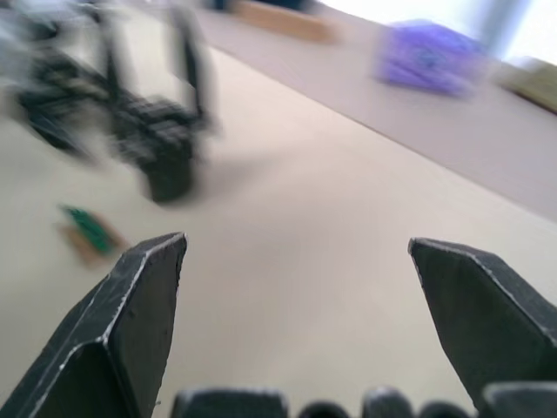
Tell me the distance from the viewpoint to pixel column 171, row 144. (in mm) 236 mm
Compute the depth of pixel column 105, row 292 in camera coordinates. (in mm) 64 mm
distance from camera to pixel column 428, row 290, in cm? 9.4 cm
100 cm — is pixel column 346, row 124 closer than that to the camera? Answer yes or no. Yes
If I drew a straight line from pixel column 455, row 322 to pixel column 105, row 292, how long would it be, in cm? 7.7 cm
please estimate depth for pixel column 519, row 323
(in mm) 61 mm
